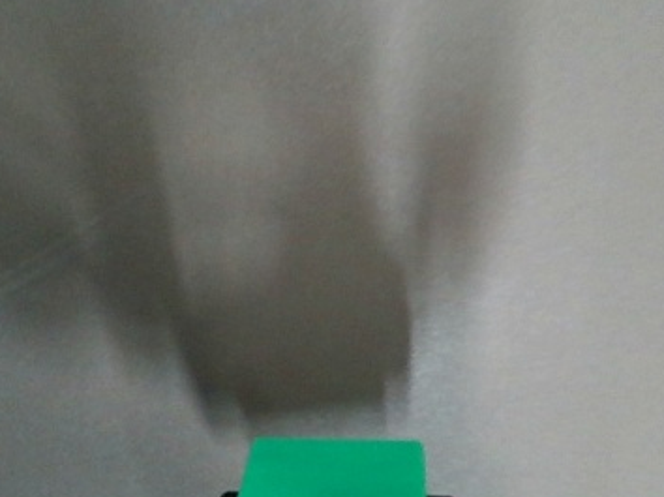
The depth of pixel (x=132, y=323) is 17.2 centimeters.
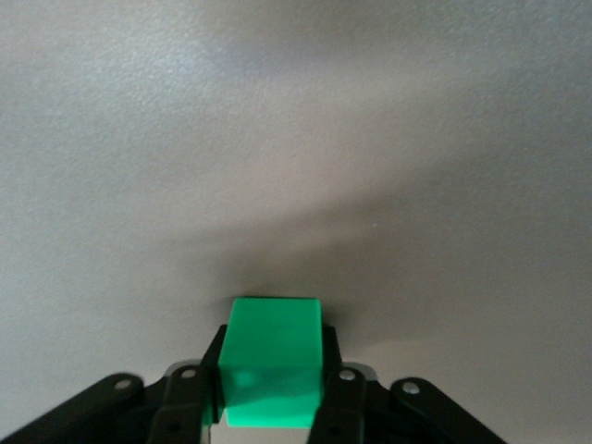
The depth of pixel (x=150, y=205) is 13.0 centimeters.
